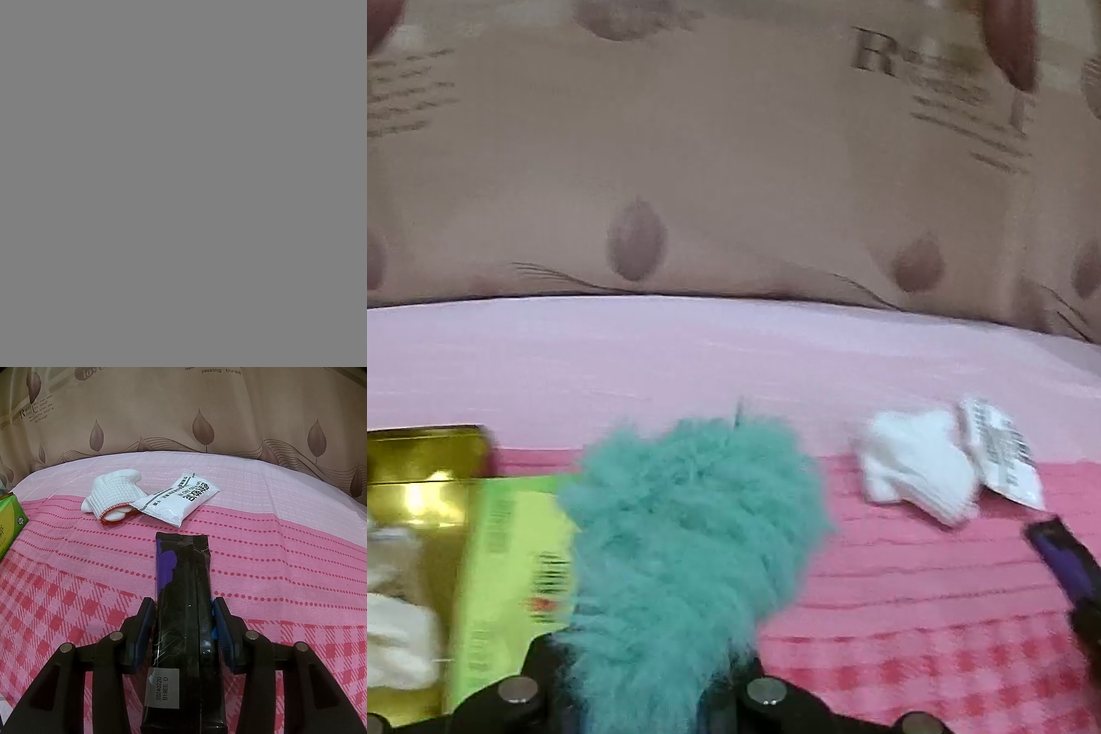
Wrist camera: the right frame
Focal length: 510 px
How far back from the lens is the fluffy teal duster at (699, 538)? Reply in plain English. It's roughly 9.1 cm from the lens.
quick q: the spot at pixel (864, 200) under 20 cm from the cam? no
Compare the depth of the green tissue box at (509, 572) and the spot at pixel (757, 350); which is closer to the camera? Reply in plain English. The closer one is the green tissue box at (509, 572).
